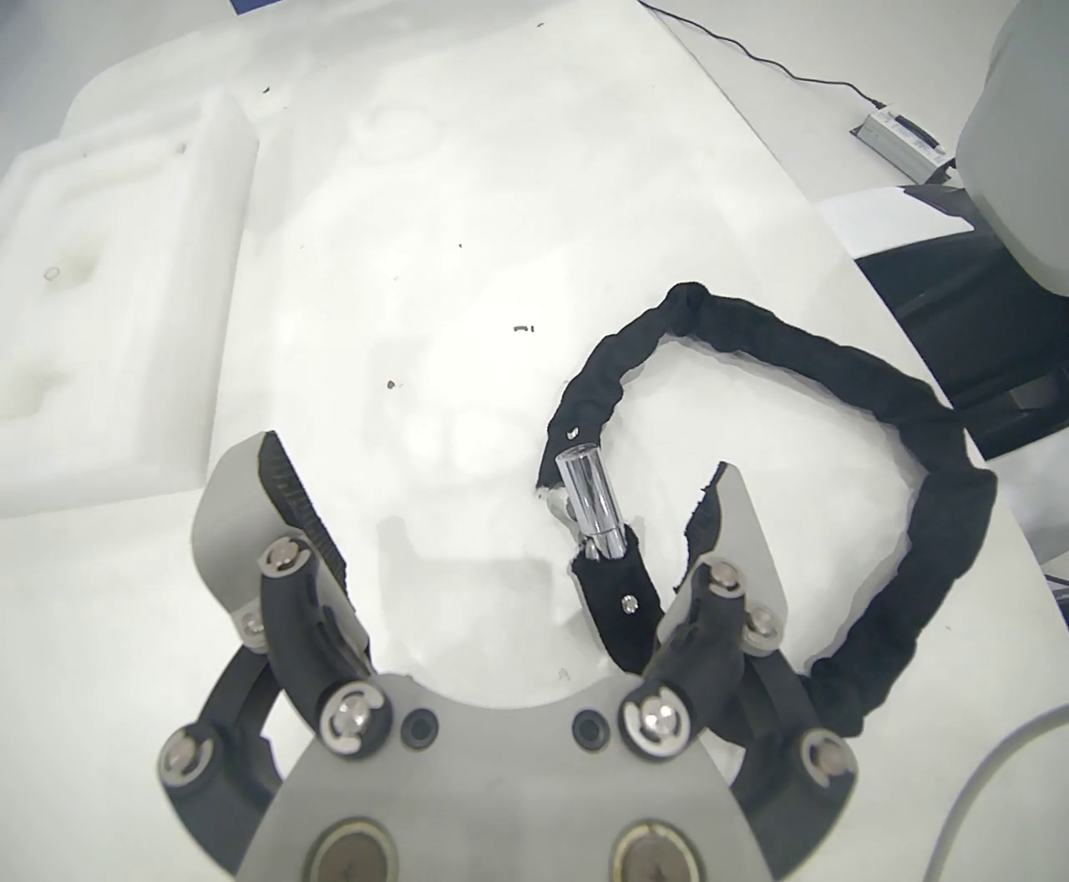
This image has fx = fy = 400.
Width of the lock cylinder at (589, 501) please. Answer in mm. 18 mm.
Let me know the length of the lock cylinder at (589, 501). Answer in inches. 1.9 in.
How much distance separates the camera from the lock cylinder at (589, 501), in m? 0.168 m.
